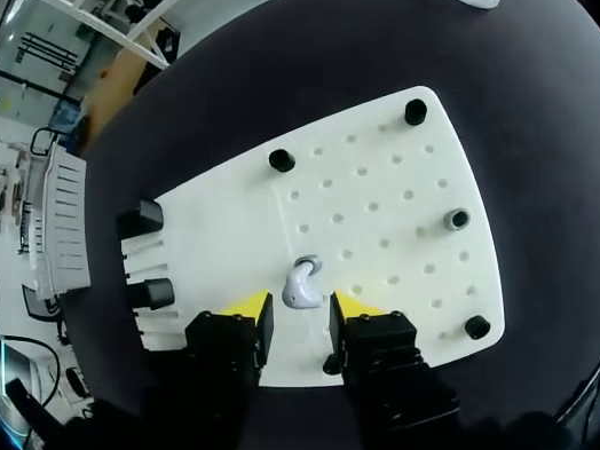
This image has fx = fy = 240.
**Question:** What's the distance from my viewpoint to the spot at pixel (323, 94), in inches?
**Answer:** roughly 5.7 inches

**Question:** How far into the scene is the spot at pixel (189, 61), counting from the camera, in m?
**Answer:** roughly 0.200 meters

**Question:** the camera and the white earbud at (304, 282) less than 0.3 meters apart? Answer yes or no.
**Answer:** yes

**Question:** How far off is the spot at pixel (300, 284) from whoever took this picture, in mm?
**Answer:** roughly 106 millimeters

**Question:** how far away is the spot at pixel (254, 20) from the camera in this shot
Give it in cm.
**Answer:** roughly 17.3 centimeters

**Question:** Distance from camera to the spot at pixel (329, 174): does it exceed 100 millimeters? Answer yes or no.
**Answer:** yes

